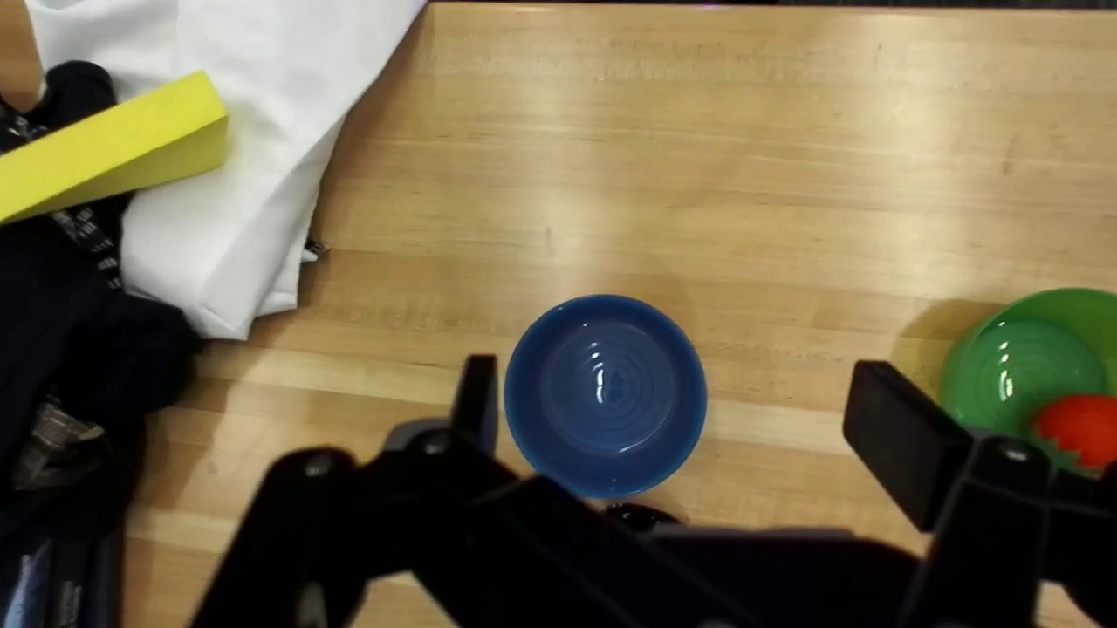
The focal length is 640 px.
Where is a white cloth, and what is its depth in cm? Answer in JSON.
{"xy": [236, 157], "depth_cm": 45.7}
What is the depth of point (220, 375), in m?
0.493
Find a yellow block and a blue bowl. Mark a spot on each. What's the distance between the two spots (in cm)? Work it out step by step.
Yellow block: at (114, 145), depth ≈ 41.7 cm
Blue bowl: at (604, 396), depth ≈ 42.1 cm
Difference across the image ≈ 35.9 cm
Depth difference = 42.1 - 41.7 = 0.4 cm
Distance = √(difference across the image² + depth difference²) = √(35.9² + 0.4²) = 35.9 cm
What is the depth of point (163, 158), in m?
0.432
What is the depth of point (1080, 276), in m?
0.393
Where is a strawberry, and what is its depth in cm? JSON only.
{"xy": [1079, 426], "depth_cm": 35.5}
